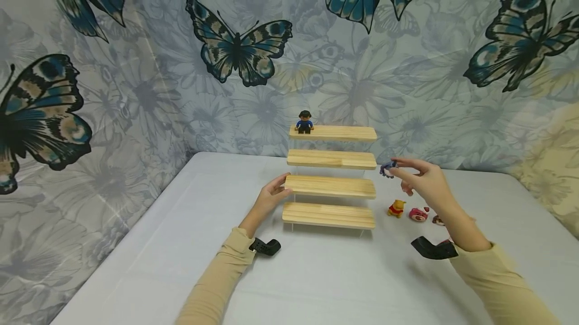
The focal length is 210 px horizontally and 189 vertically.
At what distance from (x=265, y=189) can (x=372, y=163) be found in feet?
0.81

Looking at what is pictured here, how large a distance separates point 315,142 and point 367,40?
1.075 feet

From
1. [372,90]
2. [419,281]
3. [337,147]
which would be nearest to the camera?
[419,281]

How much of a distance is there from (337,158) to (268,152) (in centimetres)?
29.9

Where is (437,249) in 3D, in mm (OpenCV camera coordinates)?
(253, 160, 347)

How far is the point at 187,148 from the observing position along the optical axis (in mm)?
767

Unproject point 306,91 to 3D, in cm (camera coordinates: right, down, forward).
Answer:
(6.3, -21.5, 57.3)

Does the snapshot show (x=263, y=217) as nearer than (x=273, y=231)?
Yes

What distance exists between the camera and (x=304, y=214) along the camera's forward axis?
468 mm

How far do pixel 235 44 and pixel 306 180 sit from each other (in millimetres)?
394

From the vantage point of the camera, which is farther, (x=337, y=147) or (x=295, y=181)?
(x=337, y=147)

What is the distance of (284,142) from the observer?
699mm

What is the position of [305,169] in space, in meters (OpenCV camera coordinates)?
(0.070, 0.024, 0.651)

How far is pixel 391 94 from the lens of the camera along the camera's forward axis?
0.52m

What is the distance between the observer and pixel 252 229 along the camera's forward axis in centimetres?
44.0

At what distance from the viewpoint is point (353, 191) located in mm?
457

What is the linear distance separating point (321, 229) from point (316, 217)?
51 mm

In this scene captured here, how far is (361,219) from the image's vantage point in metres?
0.46

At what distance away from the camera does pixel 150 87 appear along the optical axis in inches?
22.38

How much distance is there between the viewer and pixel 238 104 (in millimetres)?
610

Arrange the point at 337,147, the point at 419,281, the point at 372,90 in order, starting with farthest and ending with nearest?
the point at 337,147 > the point at 372,90 > the point at 419,281

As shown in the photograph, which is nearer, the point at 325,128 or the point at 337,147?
the point at 325,128

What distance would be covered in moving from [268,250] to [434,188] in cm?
33.2
